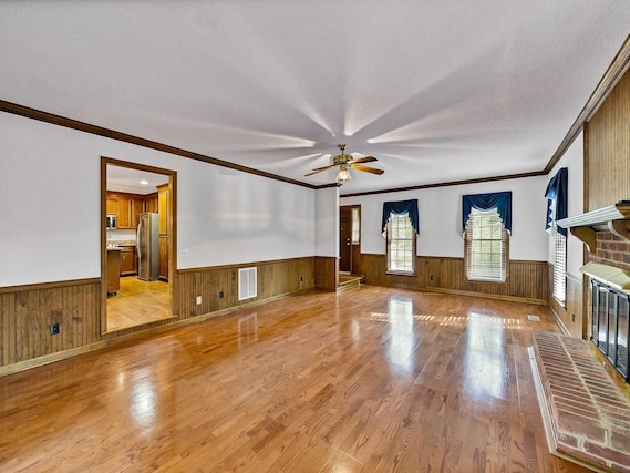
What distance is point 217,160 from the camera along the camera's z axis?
186 inches

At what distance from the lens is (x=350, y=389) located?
248cm

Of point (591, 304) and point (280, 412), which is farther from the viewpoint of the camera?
point (591, 304)

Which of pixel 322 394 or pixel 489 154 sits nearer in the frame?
pixel 322 394

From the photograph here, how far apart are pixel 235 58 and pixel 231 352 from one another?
2.91 m

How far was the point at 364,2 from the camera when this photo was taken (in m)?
1.57

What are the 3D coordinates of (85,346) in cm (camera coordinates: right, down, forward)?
(-265, 127, 326)

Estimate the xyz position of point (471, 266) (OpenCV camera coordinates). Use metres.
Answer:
(3.49, 0.67, 6.34)

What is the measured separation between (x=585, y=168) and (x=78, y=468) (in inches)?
196

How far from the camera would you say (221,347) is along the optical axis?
3411 millimetres

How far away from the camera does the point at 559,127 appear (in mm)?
3343

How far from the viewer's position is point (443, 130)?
11.1 feet

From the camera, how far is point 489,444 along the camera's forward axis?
1832 mm

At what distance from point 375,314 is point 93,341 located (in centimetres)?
393

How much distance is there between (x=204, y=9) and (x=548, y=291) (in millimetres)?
6606

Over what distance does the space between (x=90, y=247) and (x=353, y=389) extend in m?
3.33

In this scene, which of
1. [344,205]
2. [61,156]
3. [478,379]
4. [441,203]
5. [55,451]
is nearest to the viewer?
[55,451]

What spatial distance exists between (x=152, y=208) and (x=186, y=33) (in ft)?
24.9

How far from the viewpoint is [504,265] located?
234 inches

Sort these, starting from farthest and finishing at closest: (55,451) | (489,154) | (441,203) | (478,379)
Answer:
1. (441,203)
2. (489,154)
3. (478,379)
4. (55,451)

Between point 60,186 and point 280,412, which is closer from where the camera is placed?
point 280,412

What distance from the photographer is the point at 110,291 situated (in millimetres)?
5759

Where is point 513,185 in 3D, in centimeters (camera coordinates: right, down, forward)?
(406, -104, 582)
